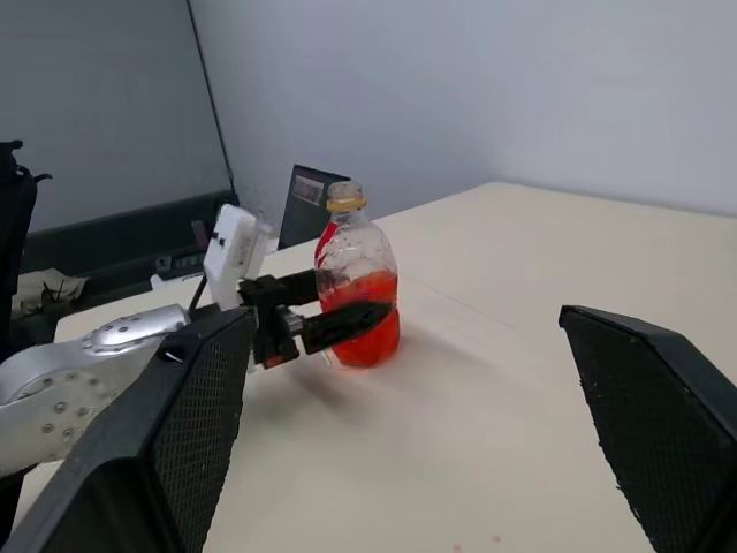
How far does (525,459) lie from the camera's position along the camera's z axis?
287mm

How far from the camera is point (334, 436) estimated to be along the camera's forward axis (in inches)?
12.83

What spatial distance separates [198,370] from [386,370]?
12.82 inches

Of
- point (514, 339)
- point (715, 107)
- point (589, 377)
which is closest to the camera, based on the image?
point (589, 377)

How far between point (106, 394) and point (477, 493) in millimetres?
232

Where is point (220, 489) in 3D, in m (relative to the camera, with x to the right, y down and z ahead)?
(-0.025, 0.036, 0.078)

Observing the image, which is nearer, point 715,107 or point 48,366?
point 48,366

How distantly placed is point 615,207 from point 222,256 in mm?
626

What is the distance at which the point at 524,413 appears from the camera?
324 mm

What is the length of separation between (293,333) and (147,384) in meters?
0.250

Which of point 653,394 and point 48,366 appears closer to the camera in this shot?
point 653,394

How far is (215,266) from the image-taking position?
32.8 centimetres

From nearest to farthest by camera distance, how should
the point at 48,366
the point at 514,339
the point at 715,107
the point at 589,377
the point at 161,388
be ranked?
the point at 161,388 → the point at 589,377 → the point at 48,366 → the point at 514,339 → the point at 715,107

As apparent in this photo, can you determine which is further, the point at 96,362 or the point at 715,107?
the point at 715,107

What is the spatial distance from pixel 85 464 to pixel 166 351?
0.022 m

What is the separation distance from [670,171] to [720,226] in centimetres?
10.4

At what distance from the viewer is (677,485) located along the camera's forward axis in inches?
2.62

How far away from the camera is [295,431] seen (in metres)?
0.334

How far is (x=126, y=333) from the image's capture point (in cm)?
28.5

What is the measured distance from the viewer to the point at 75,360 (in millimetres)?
264

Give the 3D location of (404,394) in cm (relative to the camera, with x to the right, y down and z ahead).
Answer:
(3.4, 9.1, 35.7)

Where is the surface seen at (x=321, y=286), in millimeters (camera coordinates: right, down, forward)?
(-32, 5, 358)

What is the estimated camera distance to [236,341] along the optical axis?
3.51 inches
